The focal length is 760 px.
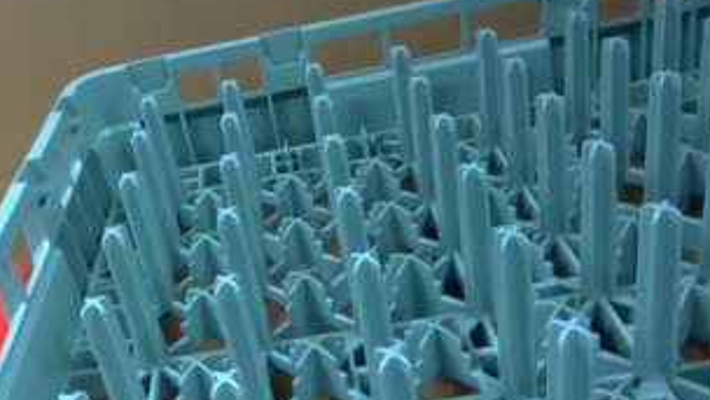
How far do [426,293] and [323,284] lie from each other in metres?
0.063

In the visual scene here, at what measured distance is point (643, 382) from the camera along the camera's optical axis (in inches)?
12.96

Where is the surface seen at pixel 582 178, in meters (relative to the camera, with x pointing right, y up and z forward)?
(0.096, 0.010, 0.351)

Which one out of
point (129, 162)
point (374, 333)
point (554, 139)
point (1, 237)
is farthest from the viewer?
point (129, 162)

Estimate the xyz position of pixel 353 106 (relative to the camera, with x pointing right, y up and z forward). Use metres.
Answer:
(-0.003, 0.065, 0.536)

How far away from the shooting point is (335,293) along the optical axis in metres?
0.402

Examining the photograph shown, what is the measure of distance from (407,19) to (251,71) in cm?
11.1

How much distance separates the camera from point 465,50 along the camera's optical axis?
53.5 cm

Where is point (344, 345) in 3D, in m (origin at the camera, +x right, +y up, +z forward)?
(-0.007, -0.068, 0.366)

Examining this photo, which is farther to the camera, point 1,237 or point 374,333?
point 374,333

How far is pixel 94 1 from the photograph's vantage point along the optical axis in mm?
563

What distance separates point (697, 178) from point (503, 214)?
9.7 cm

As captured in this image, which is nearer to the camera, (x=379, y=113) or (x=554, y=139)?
(x=554, y=139)

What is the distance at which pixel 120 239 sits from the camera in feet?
1.065

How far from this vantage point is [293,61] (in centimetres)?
52.0

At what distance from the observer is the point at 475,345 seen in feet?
1.215

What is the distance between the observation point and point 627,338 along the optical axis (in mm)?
351

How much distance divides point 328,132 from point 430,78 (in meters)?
0.090

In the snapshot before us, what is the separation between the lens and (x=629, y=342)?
35.0cm

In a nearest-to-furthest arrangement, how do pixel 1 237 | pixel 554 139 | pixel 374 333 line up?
1. pixel 1 237
2. pixel 374 333
3. pixel 554 139

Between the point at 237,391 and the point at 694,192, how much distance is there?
293mm

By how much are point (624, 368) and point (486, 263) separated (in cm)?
7.0

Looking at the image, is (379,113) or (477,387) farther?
(379,113)
